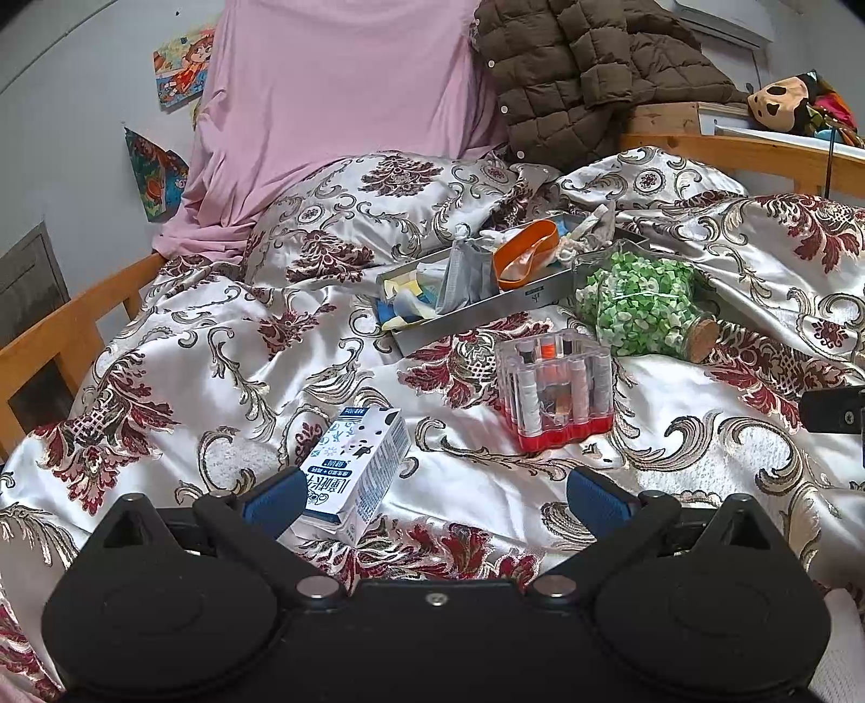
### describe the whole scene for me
A black gripper with two blue-padded jaws is facing a bed covered in white satin-like bedding with red and gold floral patterns. On the bed are a blue and white carton, a clear holder with a red base, a jar of green and white pieces with a cork stopper, and a grey tray of mixed items. Behind it are a pink cloth, a brown puffer jacket and colourful pictures on the wall.

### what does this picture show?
A gripper's view of a bed with patterned bedding, with a carton, a clear holder, a corked jar and a filled grey tray lying on it.

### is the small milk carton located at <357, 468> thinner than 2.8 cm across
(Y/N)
N.

